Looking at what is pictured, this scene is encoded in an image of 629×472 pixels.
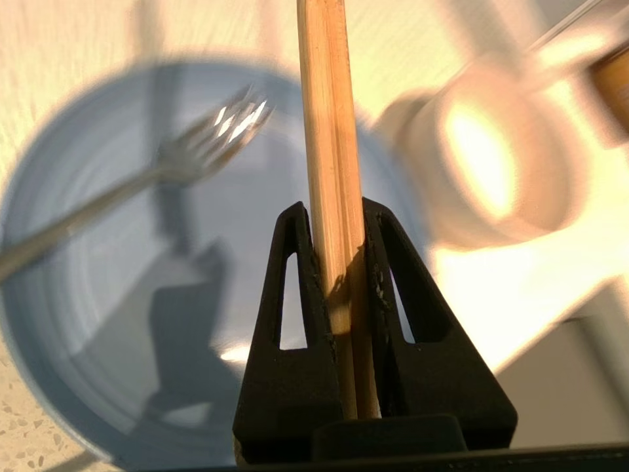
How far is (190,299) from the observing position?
19.5cm

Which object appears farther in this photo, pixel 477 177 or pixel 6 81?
pixel 477 177

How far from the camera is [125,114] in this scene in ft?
0.656

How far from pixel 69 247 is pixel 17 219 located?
0.023 meters

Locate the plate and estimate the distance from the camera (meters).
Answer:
(86, 275), 0.182 meters

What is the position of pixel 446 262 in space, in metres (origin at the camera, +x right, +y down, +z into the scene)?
(0.084, 0.017, 0.274)

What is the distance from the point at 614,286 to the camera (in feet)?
1.134

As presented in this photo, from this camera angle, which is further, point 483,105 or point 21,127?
point 483,105

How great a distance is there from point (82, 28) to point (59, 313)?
15.0cm

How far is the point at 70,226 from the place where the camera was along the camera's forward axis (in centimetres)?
18.5

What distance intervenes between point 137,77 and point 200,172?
5.2 cm

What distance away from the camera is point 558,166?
0.258 m

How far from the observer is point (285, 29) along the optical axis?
25.7cm

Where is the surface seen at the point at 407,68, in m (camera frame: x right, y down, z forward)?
(0.064, -0.118, 0.299)

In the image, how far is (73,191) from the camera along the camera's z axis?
190 mm

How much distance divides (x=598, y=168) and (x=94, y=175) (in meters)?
0.398

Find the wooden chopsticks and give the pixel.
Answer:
(329, 132)

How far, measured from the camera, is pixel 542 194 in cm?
26.0
